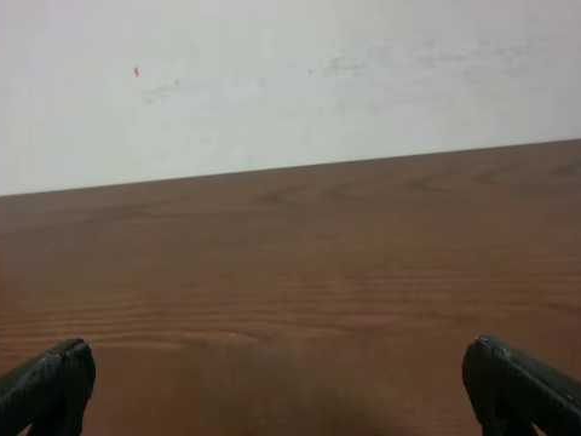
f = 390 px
far object the surface at <437, 403> vs the surface at <432, 334>	the surface at <432, 334>
distant one of the surface at <251, 279>, the surface at <395, 334>	the surface at <251, 279>
measured distance the surface at <110, 386> to the surface at <437, 403>	9.3 inches
